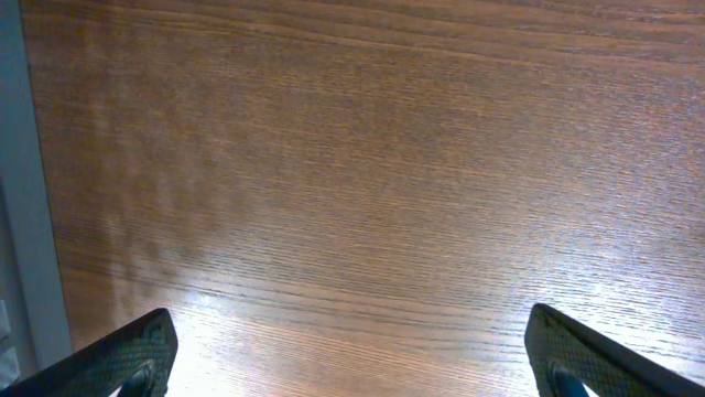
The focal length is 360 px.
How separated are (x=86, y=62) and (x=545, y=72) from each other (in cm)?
24.4

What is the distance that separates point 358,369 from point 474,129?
0.171m

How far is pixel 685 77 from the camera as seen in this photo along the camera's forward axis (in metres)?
0.152

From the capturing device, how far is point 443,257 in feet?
0.658

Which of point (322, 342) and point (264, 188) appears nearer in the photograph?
point (264, 188)

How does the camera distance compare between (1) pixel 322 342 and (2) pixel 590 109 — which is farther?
(1) pixel 322 342

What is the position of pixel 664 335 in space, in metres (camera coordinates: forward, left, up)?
(0.192, -0.168, -0.074)

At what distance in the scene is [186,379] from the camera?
27.3 cm

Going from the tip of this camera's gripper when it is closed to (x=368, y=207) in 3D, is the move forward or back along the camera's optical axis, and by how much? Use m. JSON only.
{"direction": "forward", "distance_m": 0.104}

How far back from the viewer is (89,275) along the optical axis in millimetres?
255

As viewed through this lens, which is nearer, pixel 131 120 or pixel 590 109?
pixel 590 109

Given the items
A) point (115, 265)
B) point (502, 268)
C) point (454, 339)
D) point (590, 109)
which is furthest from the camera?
point (115, 265)

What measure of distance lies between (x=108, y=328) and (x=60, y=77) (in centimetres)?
18.1

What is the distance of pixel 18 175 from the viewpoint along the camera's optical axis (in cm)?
21.5

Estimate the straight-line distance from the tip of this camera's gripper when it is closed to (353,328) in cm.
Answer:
14.1

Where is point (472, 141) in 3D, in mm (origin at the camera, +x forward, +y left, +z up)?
(177, -59, 29)

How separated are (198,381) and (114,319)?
0.079 meters

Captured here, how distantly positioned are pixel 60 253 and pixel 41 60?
0.131 metres

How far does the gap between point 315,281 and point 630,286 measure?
0.568ft

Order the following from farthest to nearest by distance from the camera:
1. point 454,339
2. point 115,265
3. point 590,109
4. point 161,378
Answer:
point 115,265
point 454,339
point 590,109
point 161,378

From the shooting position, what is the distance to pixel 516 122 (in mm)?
170

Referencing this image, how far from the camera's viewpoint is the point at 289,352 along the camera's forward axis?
245mm

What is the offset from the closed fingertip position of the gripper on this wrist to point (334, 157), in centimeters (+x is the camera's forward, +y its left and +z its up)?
(9.8, 0.9, 5.6)

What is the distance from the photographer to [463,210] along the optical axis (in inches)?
7.46

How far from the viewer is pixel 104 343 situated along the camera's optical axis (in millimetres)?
72

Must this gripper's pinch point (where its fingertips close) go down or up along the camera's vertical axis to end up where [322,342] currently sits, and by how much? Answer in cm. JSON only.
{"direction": "down", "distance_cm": 6.1}

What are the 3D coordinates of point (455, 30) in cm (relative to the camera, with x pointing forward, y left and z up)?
(16.2, -4.6, 7.7)
